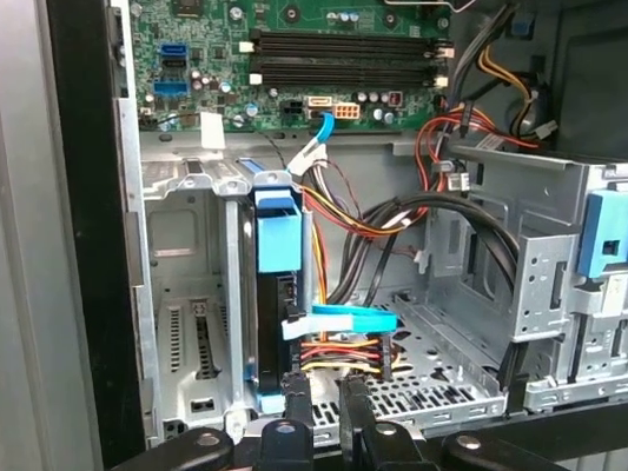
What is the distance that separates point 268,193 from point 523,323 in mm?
165

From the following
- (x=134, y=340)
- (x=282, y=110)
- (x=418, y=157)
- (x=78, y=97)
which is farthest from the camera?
(x=418, y=157)

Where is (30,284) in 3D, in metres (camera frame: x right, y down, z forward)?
(-0.217, 0.037, 0.343)

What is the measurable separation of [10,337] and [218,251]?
0.174 meters

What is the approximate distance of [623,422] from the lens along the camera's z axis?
296 mm

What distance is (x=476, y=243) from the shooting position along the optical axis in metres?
0.358

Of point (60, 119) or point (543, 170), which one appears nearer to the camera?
point (60, 119)

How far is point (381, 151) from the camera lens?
15.39 inches

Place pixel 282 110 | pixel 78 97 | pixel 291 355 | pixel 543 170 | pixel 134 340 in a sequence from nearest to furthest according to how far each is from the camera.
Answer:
pixel 78 97
pixel 134 340
pixel 291 355
pixel 543 170
pixel 282 110

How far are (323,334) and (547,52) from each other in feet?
1.089

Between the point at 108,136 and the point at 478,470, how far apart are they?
0.159 meters

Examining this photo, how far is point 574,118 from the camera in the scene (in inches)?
15.55

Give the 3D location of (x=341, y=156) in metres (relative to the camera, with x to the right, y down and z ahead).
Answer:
(0.022, -0.065, 0.382)

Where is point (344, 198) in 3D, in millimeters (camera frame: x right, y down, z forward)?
(25, -31, 395)

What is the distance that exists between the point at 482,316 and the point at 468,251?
0.049 m

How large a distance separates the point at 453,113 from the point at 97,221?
273mm

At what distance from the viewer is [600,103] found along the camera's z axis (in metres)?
0.372

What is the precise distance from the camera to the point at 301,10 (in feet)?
1.083

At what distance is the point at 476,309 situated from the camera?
1.185 feet

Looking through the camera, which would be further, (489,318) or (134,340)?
(489,318)

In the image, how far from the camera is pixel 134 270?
0.634 feet

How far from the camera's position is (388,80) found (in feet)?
1.171

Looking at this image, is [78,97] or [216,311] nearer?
[78,97]
